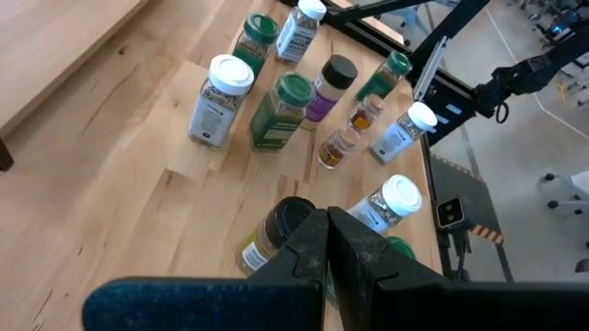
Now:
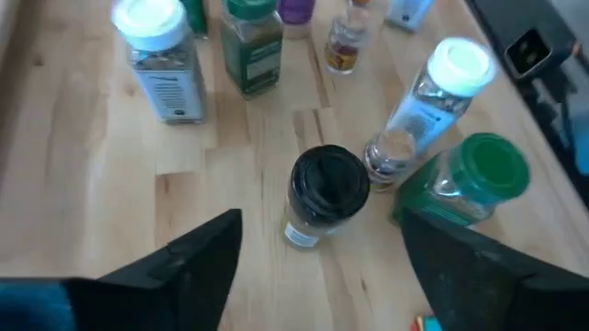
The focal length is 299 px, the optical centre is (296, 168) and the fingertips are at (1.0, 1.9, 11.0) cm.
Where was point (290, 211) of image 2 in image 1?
[260, 232]
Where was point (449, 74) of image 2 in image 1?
[393, 196]
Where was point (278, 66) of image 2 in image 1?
[286, 140]
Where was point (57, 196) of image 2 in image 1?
[85, 146]
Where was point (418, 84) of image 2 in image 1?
[373, 194]
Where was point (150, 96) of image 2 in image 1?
[195, 115]
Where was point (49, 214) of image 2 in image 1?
[71, 156]
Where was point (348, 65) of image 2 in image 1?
[332, 163]
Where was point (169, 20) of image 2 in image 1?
[242, 80]
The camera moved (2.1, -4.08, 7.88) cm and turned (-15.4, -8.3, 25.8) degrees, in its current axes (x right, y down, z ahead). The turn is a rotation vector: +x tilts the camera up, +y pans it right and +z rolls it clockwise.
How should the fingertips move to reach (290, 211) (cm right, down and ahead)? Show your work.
In image 1: (260, 232)
Lens distortion: small
Without the rotation = (260, 232) rotated by (15.4, 8.3, -25.8) degrees = (316, 153)
Shift in y = 153 - 211 = -58 px
Pixels from centre = 153 - 168 = -15 px
Depth = (focal length * move down - pixels from centre * move ahead) / shift = (299 * (-4.08) - (-15) * 7.88) / (-58) = (-1219.92 - (-118.2)) / (-58) = -1101.72 / (-58) = 19.0 cm
Right of the camera = (x - centre x) * depth / focal length = (290 - 296) * 19.0 / 299 = -0.4 cm
Down from the camera = (y - centre y) * depth / focal length = (211 - 168) * 19.0 / 299 = 2.7 cm
Offset = (right, down, depth) - fingertips = (-0.4, 2.7, 19.0) - (1.0, 1.9, 11.0) = (-1.4, 0.8, 8.0) cm
If I closed now, would that point be between the fingertips? no
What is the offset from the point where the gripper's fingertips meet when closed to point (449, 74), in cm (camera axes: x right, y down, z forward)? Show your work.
In image 1: (393, 196)
Lens distortion: small, but the shift is too small to rely on once the turn is undone
Depth ~ 20.7 cm
Right of the camera = (x - centre x) * depth / focal length = (449 - 296) * 20.7 / 299 = 10.6 cm
Down from the camera = (y - centre y) * depth / focal length = (74 - 168) * 20.7 / 299 = -6.5 cm
Offset = (right, down, depth) - fingertips = (10.6, -6.5, 20.7) - (1.0, 1.9, 11.0) = (9.6, -8.4, 9.7) cm
If I closed now, would that point be between the fingertips? no
